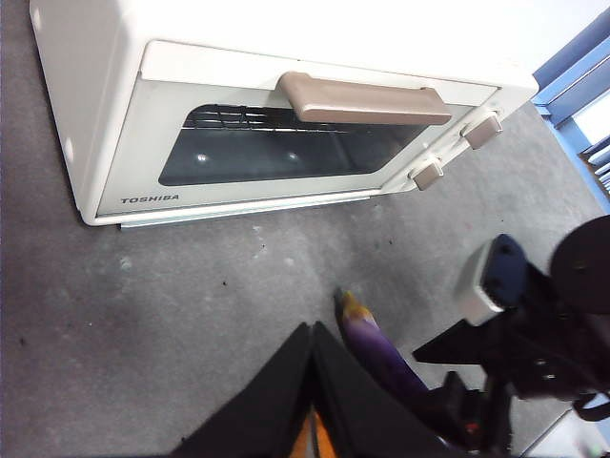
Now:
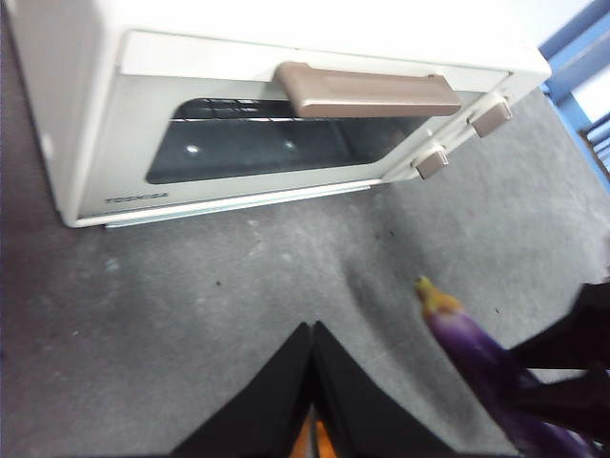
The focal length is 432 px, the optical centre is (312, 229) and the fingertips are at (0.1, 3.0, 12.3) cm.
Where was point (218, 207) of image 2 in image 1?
[225, 211]
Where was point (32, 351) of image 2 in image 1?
[51, 339]
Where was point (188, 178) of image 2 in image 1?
[198, 182]
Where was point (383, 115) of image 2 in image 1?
[379, 121]
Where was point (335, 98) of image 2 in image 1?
[335, 105]
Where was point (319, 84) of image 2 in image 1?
[319, 92]
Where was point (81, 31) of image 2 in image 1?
[108, 42]
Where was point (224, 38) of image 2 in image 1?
[234, 49]
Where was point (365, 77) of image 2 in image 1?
[362, 87]
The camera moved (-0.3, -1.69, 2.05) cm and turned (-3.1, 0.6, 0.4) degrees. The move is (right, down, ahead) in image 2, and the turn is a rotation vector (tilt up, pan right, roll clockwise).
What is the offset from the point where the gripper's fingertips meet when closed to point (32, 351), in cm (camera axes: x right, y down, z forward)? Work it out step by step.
In image 1: (51, 339)
Lens distortion: small
Without the rotation = (51, 339) rotated by (3.1, -0.6, -0.4) degrees = (49, 317)
Disparity in y = 317 - 351 = -34 px
Pixels from centre = 317 - 229 = 88 px
Depth = (focal length * move down - pixels from centre * move ahead) / disparity = (432 * (-1.69) - 88 * 2.05) / (-34) = (-730.08 - 180.4) / (-34) = -910.48 / (-34) = 26.8 cm
Right of the camera: about -17.2 cm
Down from the camera: about 7.5 cm
From the fingertips = (right, down, depth) - fingertips = (-17.2, 7.5, 26.8) - (0.1, 3.0, 12.3) = (-17.3, 4.5, 14.5) cm
Between the fingers? no
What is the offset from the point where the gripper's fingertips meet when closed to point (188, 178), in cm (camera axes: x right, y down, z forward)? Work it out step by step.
In image 1: (198, 182)
Lens distortion: small
Without the rotation = (198, 182) rotated by (3.1, -0.6, -0.4) degrees = (192, 159)
Disparity in y = 159 - 178 = -19 px
Pixels from centre = 159 - 229 = -70 px
Depth = (focal length * move down - pixels from centre * move ahead) / disparity = (432 * (-1.69) - (-70) * 2.05) / (-19) = (-730.08 - (-143.5)) / (-19) = -586.58 / (-19) = 30.9 cm
Right of the camera = (x - centre x) * depth / focal length = (188 - 312) * 30.9 / 432 = -8.9 cm
Down from the camera = (y - centre y) * depth / focal length = (178 - 229) * 30.9 / 432 = -3.6 cm
From the fingertips = (right, down, depth) - fingertips = (-8.9, -3.6, 30.9) - (0.1, 3.0, 12.3) = (-9.0, -6.6, 18.6) cm
Between the fingers? no
